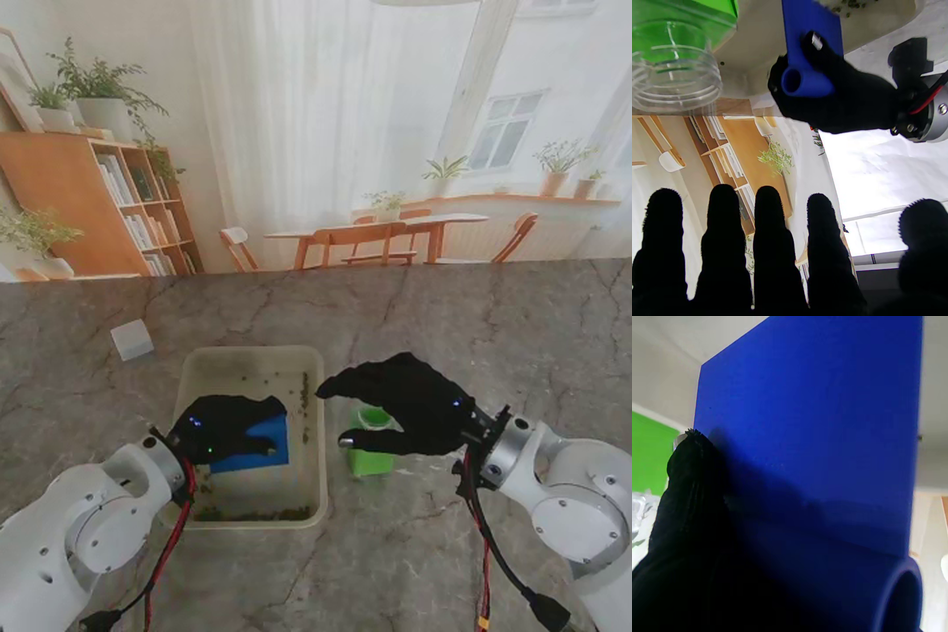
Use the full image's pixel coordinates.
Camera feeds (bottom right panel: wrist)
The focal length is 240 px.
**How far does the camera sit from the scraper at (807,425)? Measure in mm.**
~76 mm

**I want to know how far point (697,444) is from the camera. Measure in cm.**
~9.5 cm

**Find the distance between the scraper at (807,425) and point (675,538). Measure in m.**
~0.050 m

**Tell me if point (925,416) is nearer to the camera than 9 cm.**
No

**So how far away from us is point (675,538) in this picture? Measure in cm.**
~5.8 cm

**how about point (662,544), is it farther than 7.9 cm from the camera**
No

